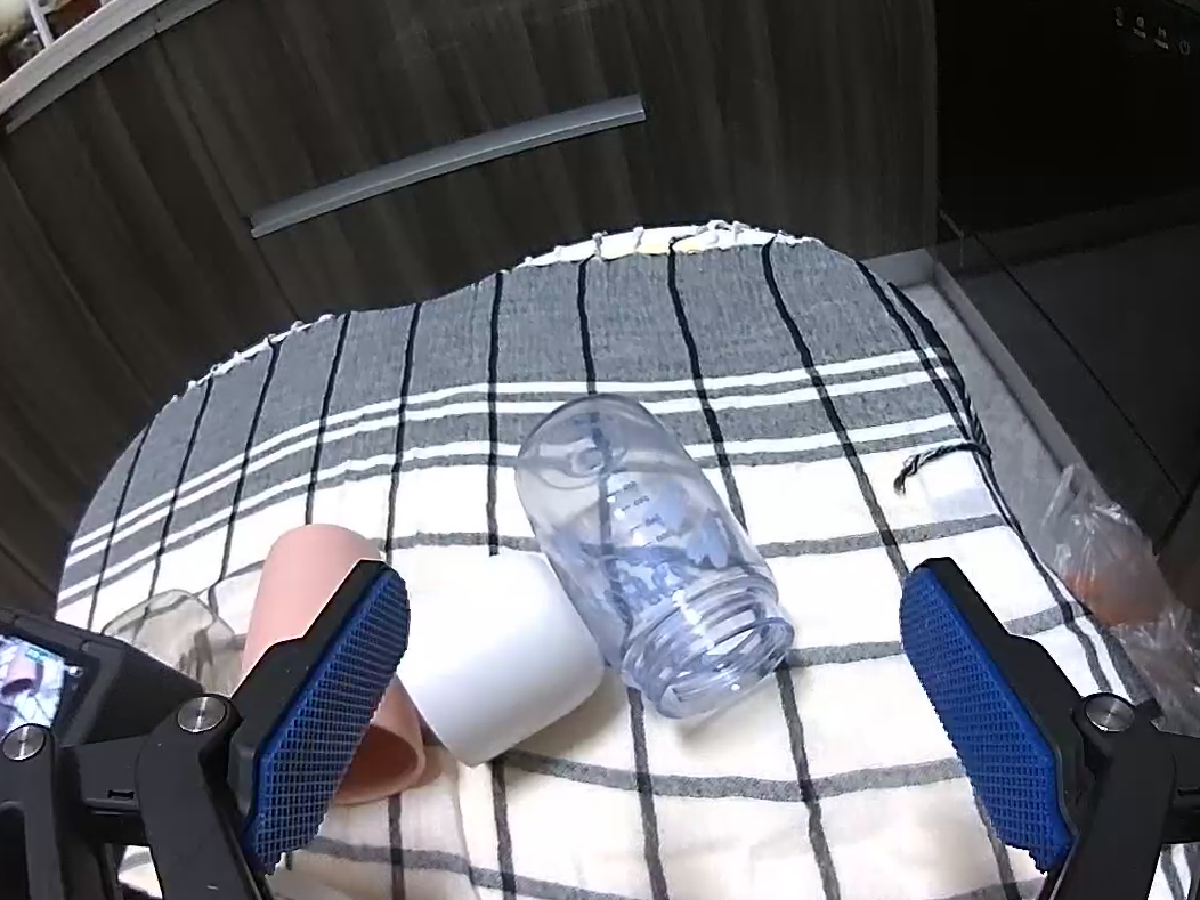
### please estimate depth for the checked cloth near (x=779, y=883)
Its depth is about 18.7 cm.

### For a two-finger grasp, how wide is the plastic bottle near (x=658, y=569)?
It measures about 6.3 cm.

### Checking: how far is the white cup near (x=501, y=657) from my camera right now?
About 21.7 cm.

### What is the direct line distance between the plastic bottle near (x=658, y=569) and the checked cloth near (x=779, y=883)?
Around 11.9 cm, point to point.

